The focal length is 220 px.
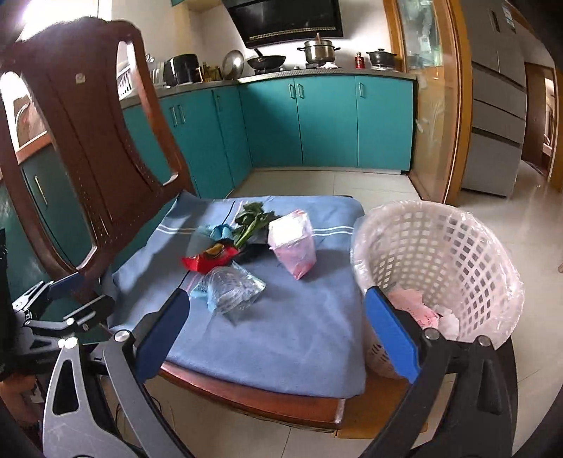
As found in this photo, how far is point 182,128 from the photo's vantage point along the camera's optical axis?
2.906 feet

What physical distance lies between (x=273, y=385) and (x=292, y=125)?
154.2 cm

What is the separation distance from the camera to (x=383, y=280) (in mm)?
377

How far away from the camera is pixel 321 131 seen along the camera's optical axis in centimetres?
140.3

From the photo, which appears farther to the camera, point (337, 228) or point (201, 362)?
point (337, 228)

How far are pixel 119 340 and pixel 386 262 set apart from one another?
1.332 feet

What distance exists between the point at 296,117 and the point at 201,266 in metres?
1.389

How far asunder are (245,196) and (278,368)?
129.6cm

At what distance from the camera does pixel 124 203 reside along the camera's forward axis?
0.335m

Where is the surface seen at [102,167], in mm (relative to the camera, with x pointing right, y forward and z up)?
(-321, 287, 113)

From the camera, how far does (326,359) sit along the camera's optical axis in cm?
19.4

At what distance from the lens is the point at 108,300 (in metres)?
0.128

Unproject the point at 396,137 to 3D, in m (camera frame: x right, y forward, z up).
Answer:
(0.829, 1.272, 0.641)

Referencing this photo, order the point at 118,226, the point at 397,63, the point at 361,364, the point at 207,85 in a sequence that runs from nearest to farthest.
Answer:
the point at 361,364, the point at 118,226, the point at 207,85, the point at 397,63

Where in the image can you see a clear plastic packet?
(231, 291)

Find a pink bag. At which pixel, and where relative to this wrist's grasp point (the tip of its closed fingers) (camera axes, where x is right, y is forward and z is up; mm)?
(294, 248), offset (19, 150, 11)

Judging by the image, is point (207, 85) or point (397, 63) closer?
point (207, 85)

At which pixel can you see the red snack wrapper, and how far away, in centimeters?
(208, 262), 31.5 centimeters

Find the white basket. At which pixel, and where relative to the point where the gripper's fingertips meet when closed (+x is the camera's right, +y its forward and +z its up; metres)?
(457, 247), offset (0.328, 0.167, 0.003)

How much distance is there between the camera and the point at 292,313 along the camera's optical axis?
0.250m

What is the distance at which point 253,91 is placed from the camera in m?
1.317

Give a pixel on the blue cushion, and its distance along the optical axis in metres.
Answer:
(299, 338), 0.220 metres
